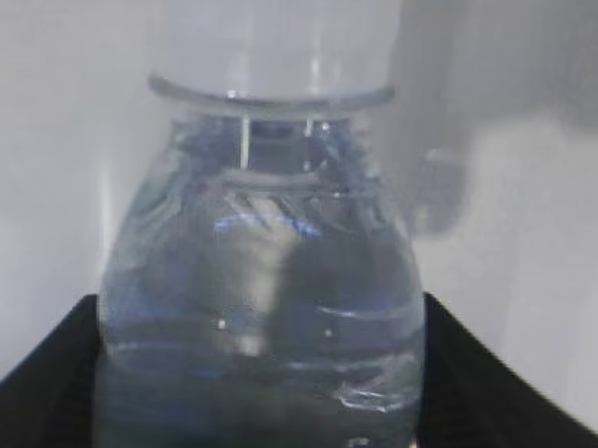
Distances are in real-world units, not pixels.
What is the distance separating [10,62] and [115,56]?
20 mm

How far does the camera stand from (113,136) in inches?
5.33

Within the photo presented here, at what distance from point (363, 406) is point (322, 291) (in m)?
0.016

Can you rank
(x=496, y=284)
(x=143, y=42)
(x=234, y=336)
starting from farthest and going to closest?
(x=496, y=284) > (x=143, y=42) > (x=234, y=336)

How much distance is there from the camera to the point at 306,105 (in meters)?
0.130

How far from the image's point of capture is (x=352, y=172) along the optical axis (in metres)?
0.135

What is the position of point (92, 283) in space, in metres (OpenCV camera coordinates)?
(-0.044, 0.012, 0.149)

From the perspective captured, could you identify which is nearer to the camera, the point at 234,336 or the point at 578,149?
the point at 234,336

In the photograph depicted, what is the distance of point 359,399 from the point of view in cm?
9.7

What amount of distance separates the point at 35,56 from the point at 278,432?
0.269 ft

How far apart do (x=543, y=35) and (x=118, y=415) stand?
3.74 inches

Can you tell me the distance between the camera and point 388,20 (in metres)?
0.126

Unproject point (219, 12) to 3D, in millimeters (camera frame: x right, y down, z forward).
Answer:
(-14, -38, 124)

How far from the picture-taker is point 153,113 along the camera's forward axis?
0.437 ft

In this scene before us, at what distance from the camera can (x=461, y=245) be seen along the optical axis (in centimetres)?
14.4

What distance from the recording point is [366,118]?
0.133 metres

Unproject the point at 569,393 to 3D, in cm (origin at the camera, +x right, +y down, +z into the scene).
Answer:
(5.7, 3.6, 15.8)

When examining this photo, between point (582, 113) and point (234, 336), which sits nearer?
point (234, 336)

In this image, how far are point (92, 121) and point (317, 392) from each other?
0.071 metres

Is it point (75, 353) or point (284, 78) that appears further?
point (284, 78)

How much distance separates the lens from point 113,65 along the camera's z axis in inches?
5.09

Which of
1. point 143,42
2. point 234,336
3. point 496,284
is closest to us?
point 234,336

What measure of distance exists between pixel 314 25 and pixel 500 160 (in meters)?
0.044
